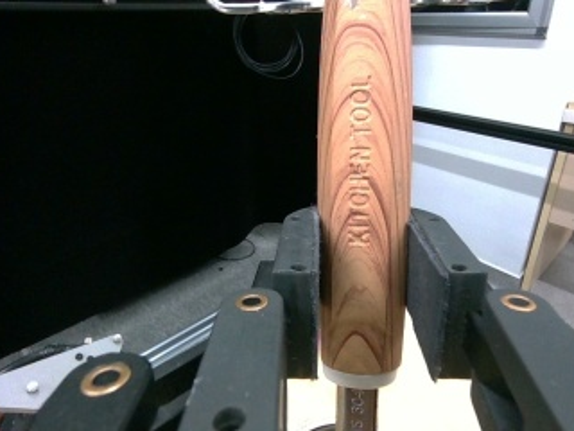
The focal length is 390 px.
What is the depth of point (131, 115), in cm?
114.9
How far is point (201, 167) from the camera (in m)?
1.414
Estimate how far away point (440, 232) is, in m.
0.091
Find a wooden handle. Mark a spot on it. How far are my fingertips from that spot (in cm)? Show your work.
Where the fingertips would meet: at (358, 245), depth: about 11.2 cm
Wooden handle: at (366, 103), depth: about 9.3 cm
Ahead = object depth - fingertip depth = 9.3 - 11.2 = -1.9 cm
Right of the fingertips: about 0.1 cm
Down from the fingertips: about -3.5 cm
Straight-line distance = sqrt(ahead^2 + right^2 + down^2) = sqrt((-1.9)^2 + 0.1^2 + (-3.5)^2) = 4.0 cm
